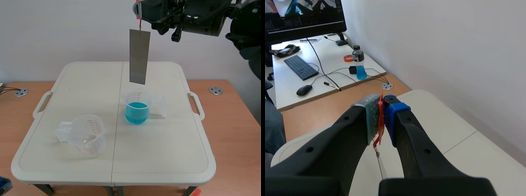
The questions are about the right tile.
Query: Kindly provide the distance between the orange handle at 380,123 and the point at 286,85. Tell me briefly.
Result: That's roughly 45.3 inches.
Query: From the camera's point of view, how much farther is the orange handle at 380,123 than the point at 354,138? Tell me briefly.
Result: Around 1.4 inches deeper.
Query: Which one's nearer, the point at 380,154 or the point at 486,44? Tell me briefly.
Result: The point at 380,154 is nearer the lens.
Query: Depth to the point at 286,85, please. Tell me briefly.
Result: Estimated at 40.3 inches.
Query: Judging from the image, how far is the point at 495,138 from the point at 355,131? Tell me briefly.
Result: Roughly 26.1 inches.
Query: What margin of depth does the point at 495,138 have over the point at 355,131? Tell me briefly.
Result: Around 20.2 inches, I think.
